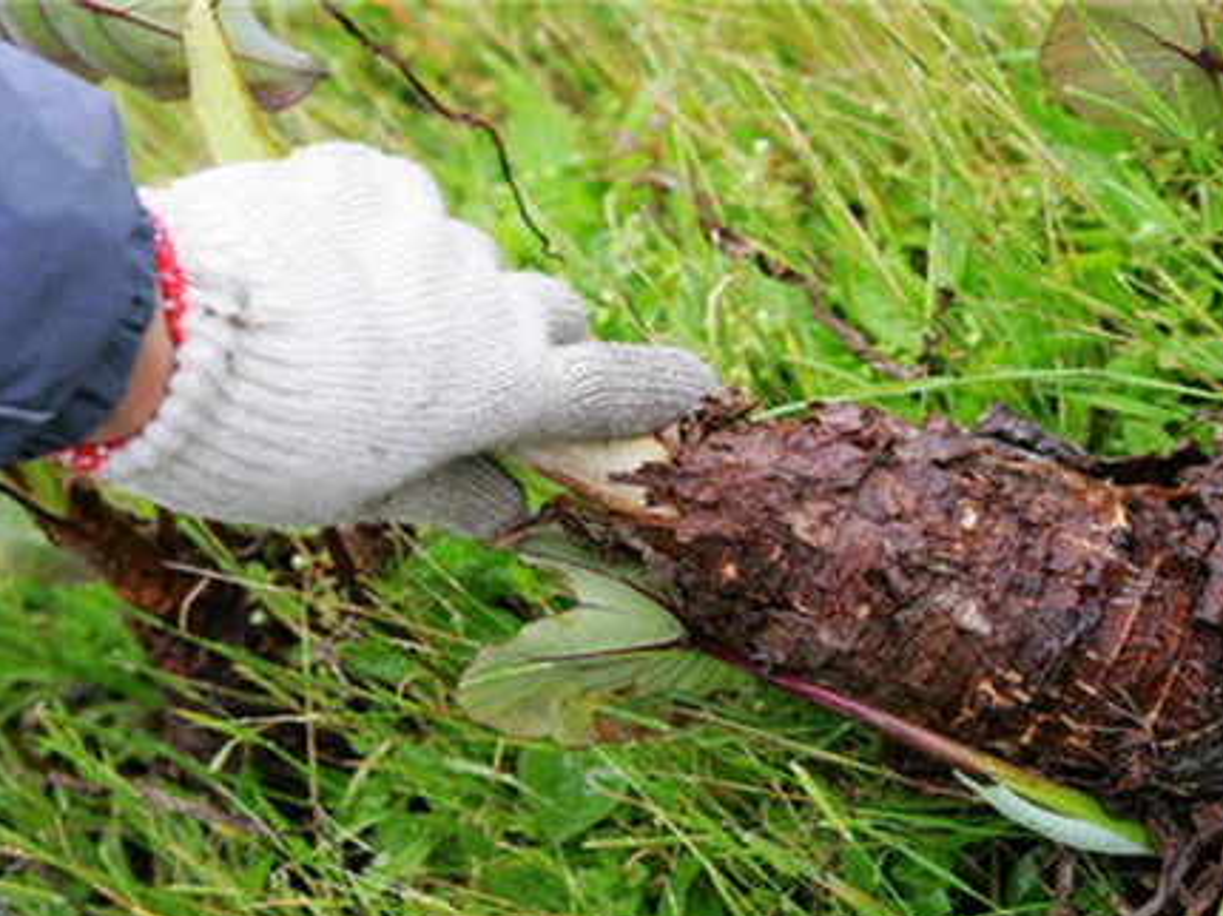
**Tell me how far into the scene the green leaf at (584, 655) sits, measured from the camera. In mm, please.**
764 mm

**What distance is the glove cuff at (174, 334) from the camera at, in mm?**
688 mm

**What's the distance to the spot at (157, 385) from the camera position, in mm?**
688 mm

**Check whether the distance from the camera to the white knitted glove at (371, 354) exceeds 300 mm. (yes/no)**
yes

**What's the camera's distance to the brown taro root at (1019, 581), in mm?**
763 mm

